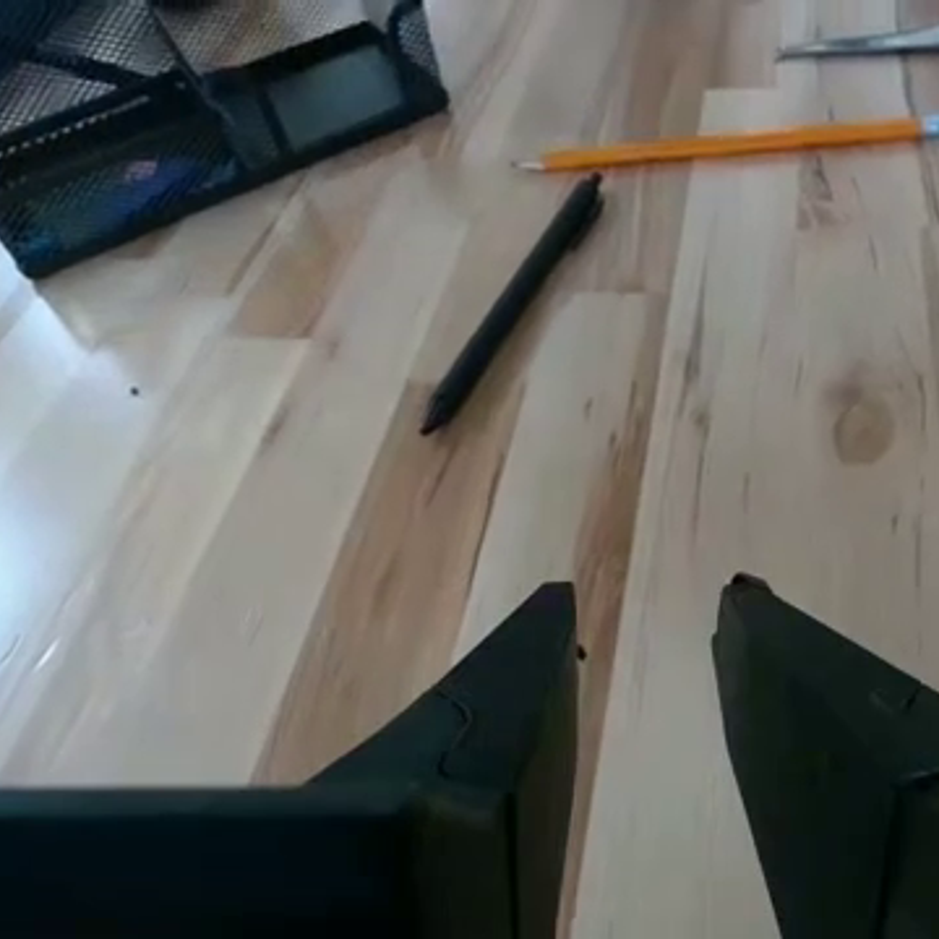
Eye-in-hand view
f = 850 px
Give the vertical distance between the gripper's pointing direction and the dark pen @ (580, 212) in the hand-mounted camera view.
Options: 40 mm up | 40 mm down
40 mm up
In the end effector frame, what up/down move lines me up with the long orange pencil?
Options: 73 mm up | 73 mm down
73 mm up
After going 400 mm forward, am I still short of the dark pen?
Options: No | Yes
No
Relative to my gripper, is the dark pen on the left or the right?
Options: right | left
left
Report the distance the long orange pencil lies ahead of the fingertips along the gripper's heading.
Options: 272 mm | 175 mm
272 mm
Please say if the long orange pencil is on the left or right of the tool.
Options: left | right
right
